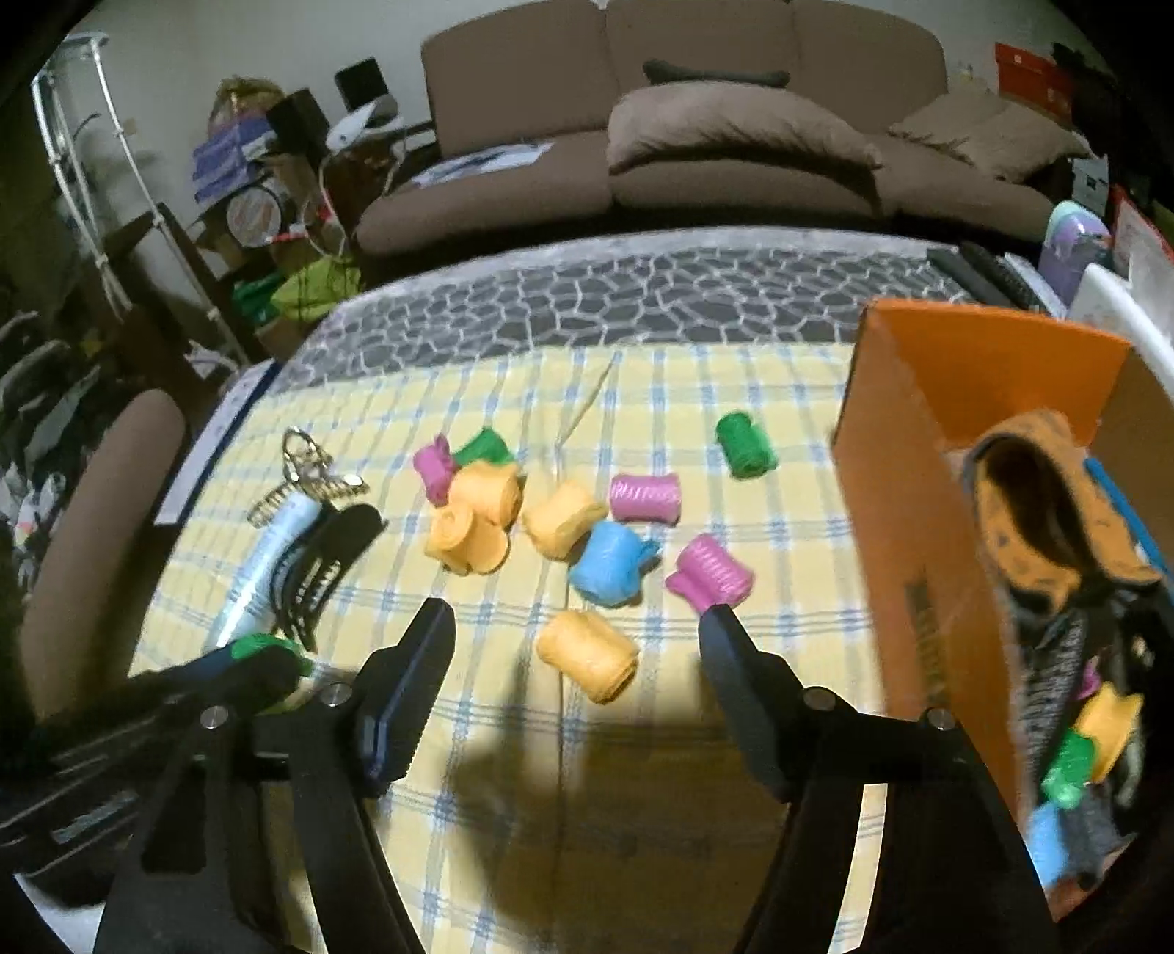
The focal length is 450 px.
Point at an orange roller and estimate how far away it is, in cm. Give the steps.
Position in the image: (587, 654)
Endpoints: (568, 677), (611, 624)
Size in pixels = sqrt((611 - 568)**2 + (677 - 624)**2) = 68 px
Actual size ~ 2.6 cm
Distance from the camera = focal length * actual size / size in pixels = 450 * 2.6 / 68 = 17.2 cm
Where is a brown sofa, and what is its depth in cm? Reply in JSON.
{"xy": [734, 147], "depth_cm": 61.4}
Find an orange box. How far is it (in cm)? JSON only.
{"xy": [924, 500], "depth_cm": 11.5}
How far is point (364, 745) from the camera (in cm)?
6.4
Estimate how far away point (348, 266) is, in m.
1.005
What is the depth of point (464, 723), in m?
0.169
